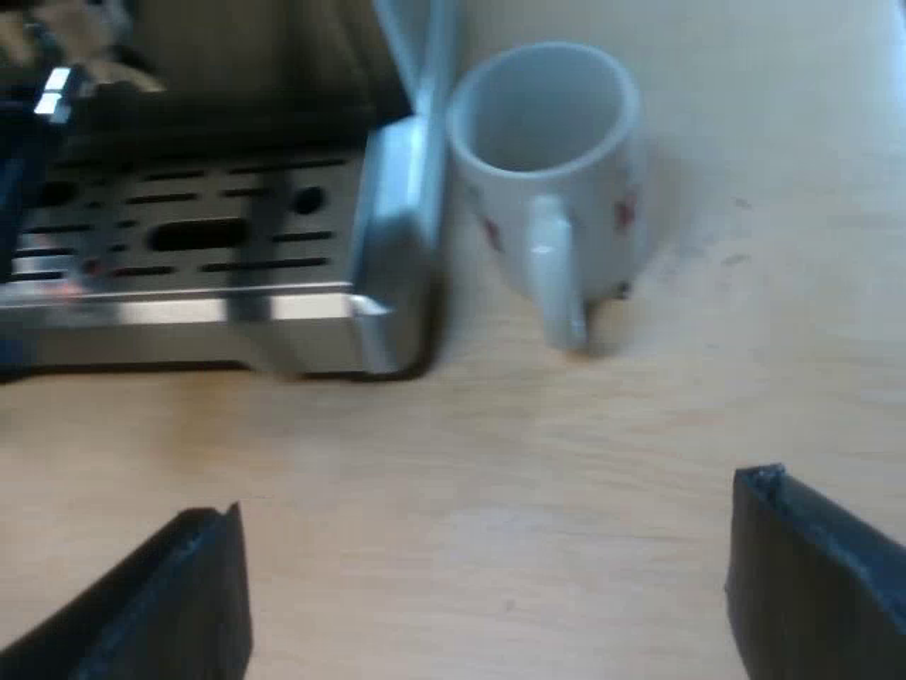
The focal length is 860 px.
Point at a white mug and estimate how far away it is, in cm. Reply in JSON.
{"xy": [545, 156], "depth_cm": 43.9}
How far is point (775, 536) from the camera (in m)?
0.097
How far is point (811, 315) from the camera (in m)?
0.405
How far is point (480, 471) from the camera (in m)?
0.399
